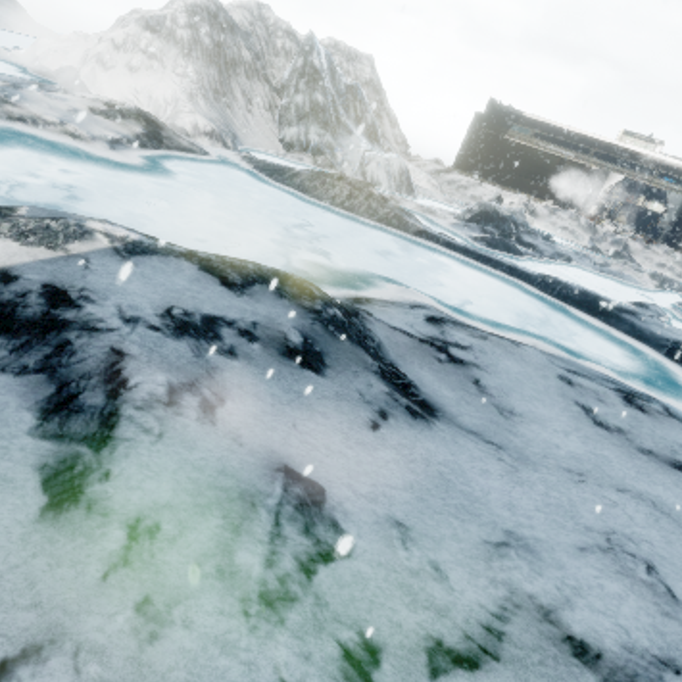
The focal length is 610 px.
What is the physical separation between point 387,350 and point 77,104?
14.0 m

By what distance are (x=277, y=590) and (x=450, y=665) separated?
1092 millimetres

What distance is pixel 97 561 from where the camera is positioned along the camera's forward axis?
3245mm

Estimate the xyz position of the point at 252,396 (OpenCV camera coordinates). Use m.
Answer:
(-0.79, 0.48, 5.29)

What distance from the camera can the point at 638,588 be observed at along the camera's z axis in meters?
5.12

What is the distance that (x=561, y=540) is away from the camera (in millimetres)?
5371

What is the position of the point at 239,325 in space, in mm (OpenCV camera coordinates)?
(-1052, -160, 6154)

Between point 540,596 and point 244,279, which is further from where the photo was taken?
point 244,279

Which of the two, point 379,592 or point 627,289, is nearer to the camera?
point 379,592

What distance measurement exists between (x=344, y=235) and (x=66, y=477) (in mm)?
13551

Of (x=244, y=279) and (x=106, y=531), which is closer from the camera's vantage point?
(x=106, y=531)

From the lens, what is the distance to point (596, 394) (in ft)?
30.6

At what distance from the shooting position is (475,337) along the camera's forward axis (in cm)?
992

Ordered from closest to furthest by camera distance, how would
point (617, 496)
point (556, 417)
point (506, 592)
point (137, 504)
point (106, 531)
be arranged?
point (106, 531), point (137, 504), point (506, 592), point (617, 496), point (556, 417)

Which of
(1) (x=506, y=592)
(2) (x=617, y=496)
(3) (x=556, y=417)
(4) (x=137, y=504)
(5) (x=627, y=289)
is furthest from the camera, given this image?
(5) (x=627, y=289)

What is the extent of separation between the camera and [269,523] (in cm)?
395

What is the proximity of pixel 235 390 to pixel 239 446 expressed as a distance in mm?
758

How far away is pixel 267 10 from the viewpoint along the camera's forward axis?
104ft

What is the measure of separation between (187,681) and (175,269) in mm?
4638

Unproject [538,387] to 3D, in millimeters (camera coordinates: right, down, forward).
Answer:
(2742, 640, 9065)

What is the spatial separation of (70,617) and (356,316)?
252 inches

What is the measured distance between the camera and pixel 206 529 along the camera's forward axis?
3.68 metres

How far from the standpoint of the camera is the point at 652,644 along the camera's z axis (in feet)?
15.1
